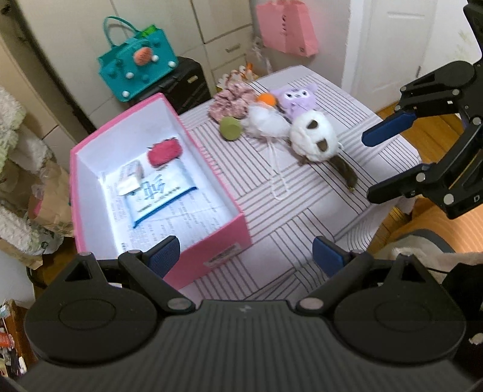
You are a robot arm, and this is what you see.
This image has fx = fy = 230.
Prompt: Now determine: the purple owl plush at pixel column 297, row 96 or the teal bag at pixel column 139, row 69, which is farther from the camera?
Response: teal bag

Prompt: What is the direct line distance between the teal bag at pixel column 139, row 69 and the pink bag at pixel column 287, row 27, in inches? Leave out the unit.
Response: 26.5

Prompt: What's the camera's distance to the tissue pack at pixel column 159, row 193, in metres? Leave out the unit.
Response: 0.357

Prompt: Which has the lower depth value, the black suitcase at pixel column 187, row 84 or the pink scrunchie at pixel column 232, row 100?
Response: pink scrunchie

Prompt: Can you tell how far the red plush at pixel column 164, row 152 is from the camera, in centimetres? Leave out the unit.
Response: 38.0

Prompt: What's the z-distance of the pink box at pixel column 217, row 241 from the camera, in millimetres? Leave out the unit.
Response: 227

